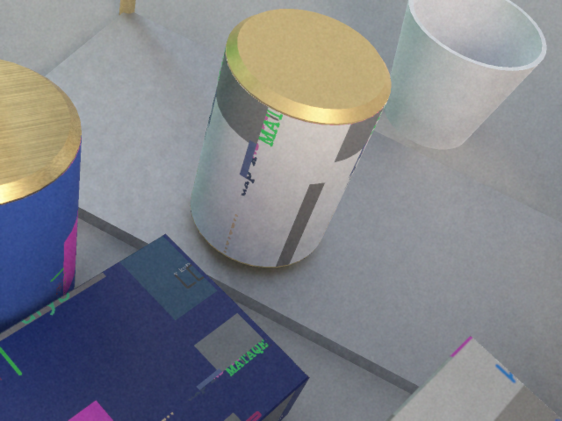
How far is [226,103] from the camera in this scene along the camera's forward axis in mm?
300

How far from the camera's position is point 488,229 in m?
0.421

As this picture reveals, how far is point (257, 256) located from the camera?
0.350 metres

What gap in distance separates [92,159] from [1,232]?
14.3cm

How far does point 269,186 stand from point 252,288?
6.5cm

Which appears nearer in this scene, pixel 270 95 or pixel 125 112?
pixel 270 95

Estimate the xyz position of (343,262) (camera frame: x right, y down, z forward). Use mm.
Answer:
(34, 28, 378)

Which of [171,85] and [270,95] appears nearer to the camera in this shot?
[270,95]

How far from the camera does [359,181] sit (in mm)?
420

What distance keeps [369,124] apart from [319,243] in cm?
9.6

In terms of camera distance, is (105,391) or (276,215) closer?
(105,391)

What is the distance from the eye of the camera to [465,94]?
423 mm

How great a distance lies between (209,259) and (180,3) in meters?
0.229

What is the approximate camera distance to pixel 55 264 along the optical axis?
28.2cm

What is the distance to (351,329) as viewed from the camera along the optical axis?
0.352m

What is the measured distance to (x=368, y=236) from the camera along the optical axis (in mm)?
394

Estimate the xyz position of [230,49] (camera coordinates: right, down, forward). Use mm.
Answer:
(-21, -67, 295)
